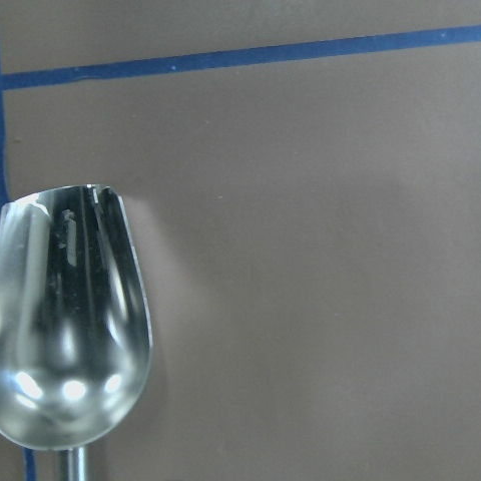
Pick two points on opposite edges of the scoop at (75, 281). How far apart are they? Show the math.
Physical size ≈ 15.8 cm
Endpoints: (46, 449), (92, 184)
Size in pixels = √((92 − 46)² + (449 − 184)²) = 269 px
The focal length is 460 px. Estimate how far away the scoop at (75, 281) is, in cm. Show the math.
Distance = focal length × physical size / size in pixels = 460 × 15.8 / 269 = 27.0 cm
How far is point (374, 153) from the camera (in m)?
0.294
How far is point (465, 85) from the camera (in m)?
0.294
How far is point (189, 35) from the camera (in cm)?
29.3
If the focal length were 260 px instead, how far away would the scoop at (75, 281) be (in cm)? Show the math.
Distance = focal length × physical size / size in pixels = 260 × 15.8 / 269 = 15.3 cm
